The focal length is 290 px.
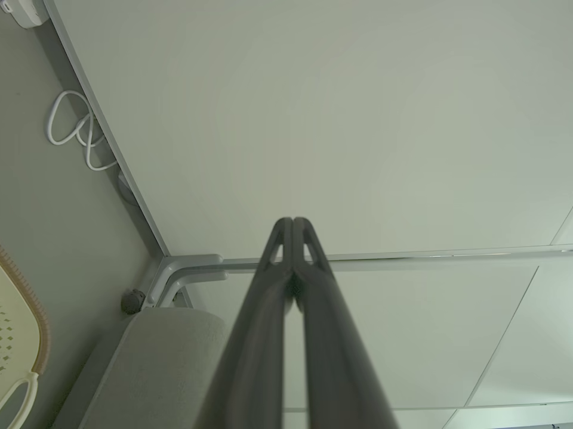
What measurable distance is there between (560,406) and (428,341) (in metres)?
1.03

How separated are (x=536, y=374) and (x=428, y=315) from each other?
752 millimetres

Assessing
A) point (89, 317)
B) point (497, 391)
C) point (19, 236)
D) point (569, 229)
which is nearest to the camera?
point (19, 236)

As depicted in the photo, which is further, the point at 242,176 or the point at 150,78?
the point at 242,176

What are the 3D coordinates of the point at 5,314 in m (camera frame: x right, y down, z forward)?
(-0.387, 0.138, 0.404)

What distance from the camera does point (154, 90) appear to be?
626mm

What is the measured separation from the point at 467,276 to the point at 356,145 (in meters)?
0.57

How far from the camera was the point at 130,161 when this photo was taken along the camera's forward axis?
29.12 inches

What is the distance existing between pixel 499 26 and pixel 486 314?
913 mm

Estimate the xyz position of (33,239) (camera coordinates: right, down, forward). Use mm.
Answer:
(-492, 48, 576)

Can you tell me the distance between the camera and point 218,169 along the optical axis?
74.1 centimetres

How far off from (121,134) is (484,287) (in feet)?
3.71

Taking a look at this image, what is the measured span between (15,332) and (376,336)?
1.06 metres

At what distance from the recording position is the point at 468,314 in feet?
3.25

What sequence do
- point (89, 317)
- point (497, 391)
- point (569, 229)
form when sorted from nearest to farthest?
1. point (89, 317)
2. point (569, 229)
3. point (497, 391)

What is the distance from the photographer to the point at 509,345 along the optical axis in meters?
1.09

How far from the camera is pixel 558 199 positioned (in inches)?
28.74

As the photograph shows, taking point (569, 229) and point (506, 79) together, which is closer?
point (506, 79)

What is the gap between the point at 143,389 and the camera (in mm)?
547

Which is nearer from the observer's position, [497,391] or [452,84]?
[452,84]

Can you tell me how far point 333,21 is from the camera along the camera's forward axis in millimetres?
528

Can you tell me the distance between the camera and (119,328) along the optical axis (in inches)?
26.84

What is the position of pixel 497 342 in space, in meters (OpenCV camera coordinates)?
(0.829, 0.507, 1.092)
